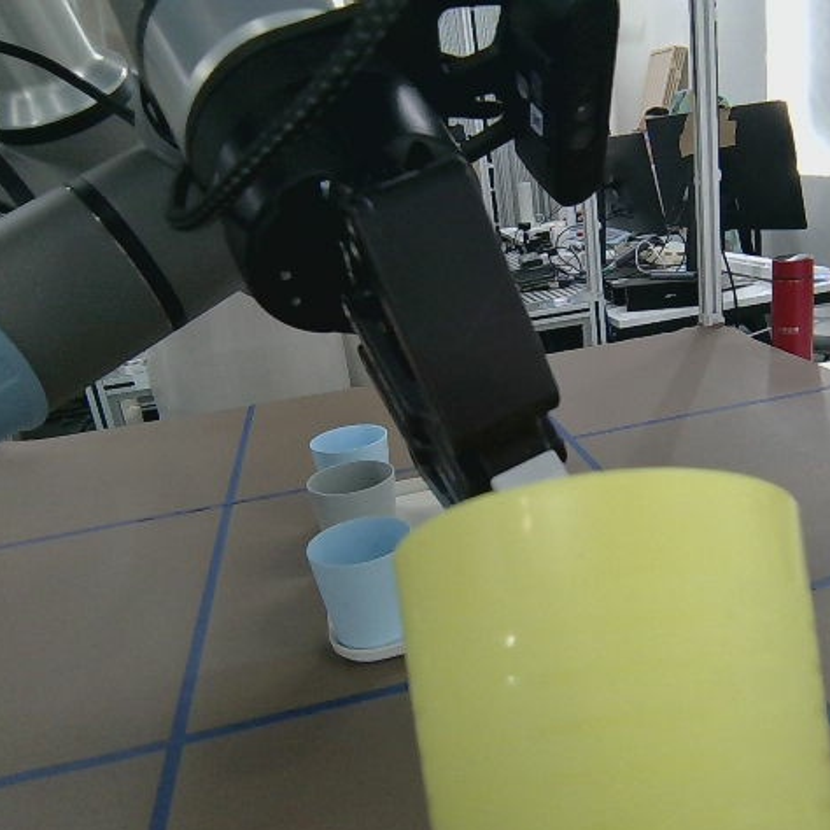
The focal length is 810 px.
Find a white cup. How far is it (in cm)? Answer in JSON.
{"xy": [344, 491], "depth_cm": 73.4}
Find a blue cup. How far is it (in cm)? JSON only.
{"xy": [349, 552], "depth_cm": 61.5}
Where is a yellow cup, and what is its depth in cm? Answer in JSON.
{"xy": [613, 643], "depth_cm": 15.1}
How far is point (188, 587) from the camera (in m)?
0.733
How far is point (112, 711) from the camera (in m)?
0.571
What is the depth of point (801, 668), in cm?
16.6
